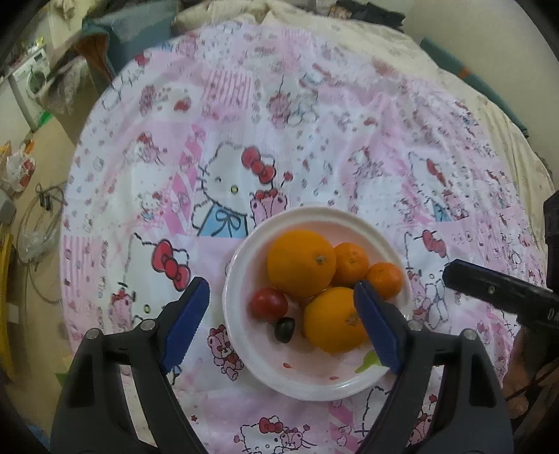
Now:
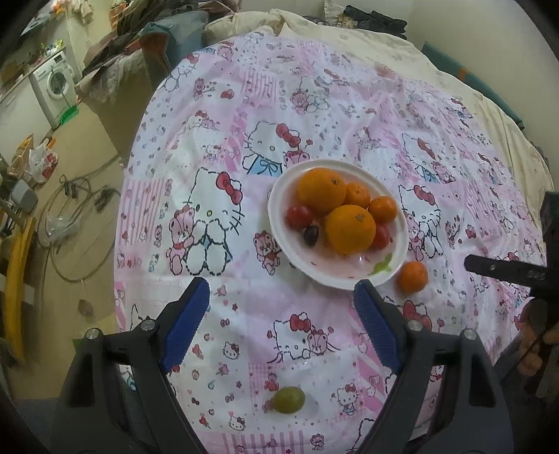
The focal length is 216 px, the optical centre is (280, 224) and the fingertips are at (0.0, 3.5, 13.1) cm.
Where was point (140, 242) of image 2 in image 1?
[87, 319]
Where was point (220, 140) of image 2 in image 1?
[163, 182]
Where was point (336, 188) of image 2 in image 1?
[321, 269]
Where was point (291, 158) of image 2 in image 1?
[261, 202]
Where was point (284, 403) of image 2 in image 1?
out of view
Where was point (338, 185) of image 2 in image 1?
[324, 265]
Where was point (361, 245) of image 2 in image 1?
[349, 348]
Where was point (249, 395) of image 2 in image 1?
out of view
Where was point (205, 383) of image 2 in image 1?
out of view
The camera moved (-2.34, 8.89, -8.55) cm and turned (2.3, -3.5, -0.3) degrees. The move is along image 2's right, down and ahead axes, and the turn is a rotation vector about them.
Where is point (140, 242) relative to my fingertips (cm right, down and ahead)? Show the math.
Match in image 1: (87, 319)
Lens distortion: too large to triangulate
Depth by eye ≈ 24.6 cm
Right of the camera ≈ -19.0 cm
Down from the camera ≈ 2.5 cm
From the fingertips = (right, down, depth) - fingertips = (-19.0, 2.5, 24.6) - (0.0, 3.5, 13.1) = (-19.0, -1.0, 11.5) cm
Would the fingertips close on that exact spot? no
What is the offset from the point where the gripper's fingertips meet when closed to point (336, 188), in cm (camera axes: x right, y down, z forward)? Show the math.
Match in image 1: (321, 269)
Lens distortion: small
Without the rotation = (321, 269) rotated by (-2.3, 3.5, 0.3) degrees = (335, 279)
Parallax in y = 279 - 188 = 91 px
Pixels from centre = 279 - 224 = 55 px
Depth = (focal length * move down - pixels from centre * move ahead) / parallax = (216 * 8.89 - 55 * (-8.55)) / 91 = (1920.24 - (-470.25)) / 91 = 2390.49 / 91 = 26.3 cm
Right of the camera ≈ 7.1 cm
Down from the camera ≈ -4.5 cm
From the fingertips = (right, down, depth) - fingertips = (7.1, -4.5, 26.3) - (0.0, 3.5, 13.1) = (7.1, -8.0, 13.2) cm
Would the fingertips close on that exact spot? no
